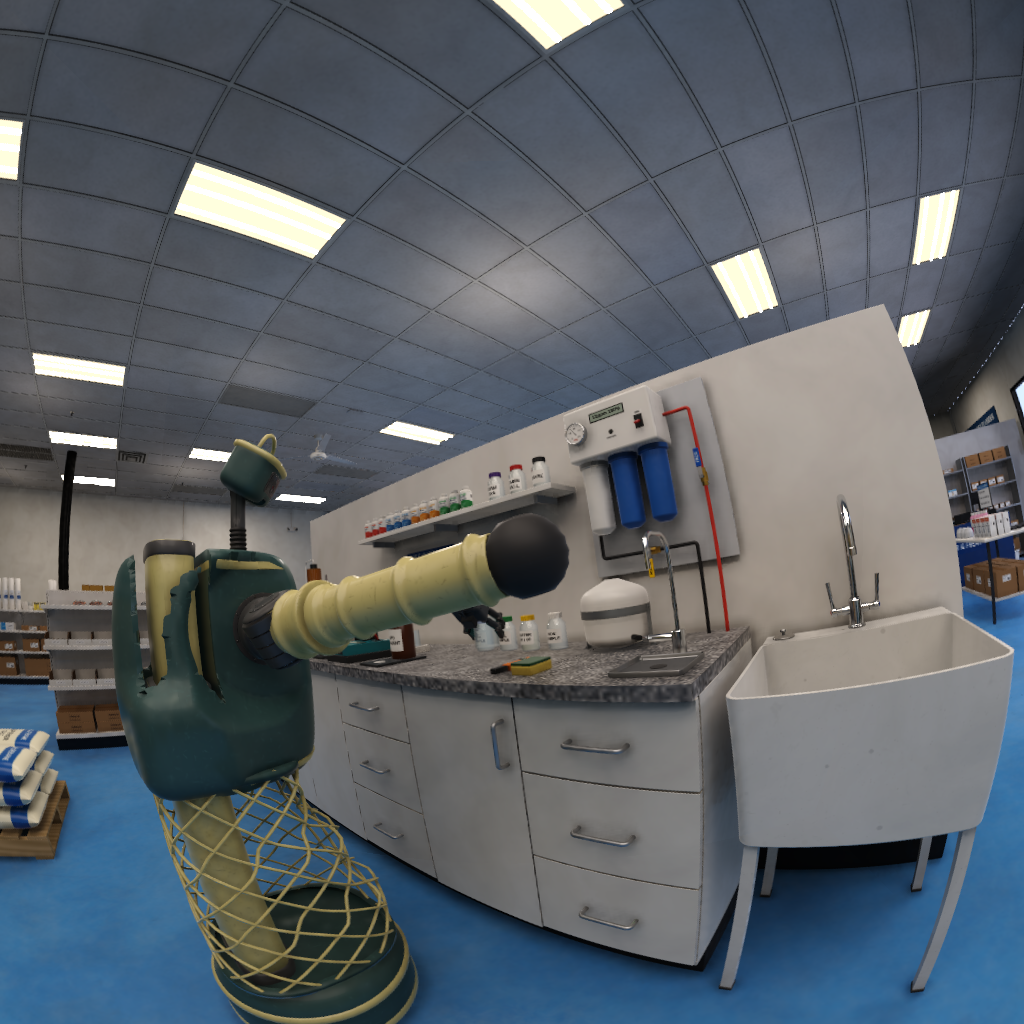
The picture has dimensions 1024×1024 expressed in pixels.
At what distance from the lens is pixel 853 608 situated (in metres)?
0.935

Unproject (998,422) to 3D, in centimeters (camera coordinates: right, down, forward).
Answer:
(946.8, -174.2, 483.7)

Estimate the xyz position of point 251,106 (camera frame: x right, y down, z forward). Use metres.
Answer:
(-1.420, -2.211, 1.415)

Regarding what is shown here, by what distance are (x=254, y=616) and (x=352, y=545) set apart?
1.993 metres

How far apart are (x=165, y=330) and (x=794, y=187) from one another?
550.9cm

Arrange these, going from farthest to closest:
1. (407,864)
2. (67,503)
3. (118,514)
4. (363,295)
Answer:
(118,514), (67,503), (363,295), (407,864)

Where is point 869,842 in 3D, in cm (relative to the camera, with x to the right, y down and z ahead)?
(65.0, 60.1, 46.5)

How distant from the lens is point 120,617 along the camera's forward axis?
61.4 centimetres

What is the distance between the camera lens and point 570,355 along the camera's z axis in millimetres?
4972

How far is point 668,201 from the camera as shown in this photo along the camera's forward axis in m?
2.626

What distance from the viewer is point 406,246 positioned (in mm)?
2921

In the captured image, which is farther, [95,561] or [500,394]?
[95,561]

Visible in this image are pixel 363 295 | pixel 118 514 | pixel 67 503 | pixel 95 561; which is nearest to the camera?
pixel 363 295

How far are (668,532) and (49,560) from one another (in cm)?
1061.8

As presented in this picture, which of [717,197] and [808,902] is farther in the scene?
[717,197]

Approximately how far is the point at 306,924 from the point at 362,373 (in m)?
4.943

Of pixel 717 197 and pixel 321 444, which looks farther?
pixel 321 444

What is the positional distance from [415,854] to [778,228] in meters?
4.726

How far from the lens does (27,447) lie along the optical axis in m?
3.931

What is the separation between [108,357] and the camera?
3.062 meters

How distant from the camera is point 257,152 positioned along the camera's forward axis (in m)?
1.743

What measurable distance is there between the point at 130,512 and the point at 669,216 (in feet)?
34.726

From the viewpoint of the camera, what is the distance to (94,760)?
6.327 feet
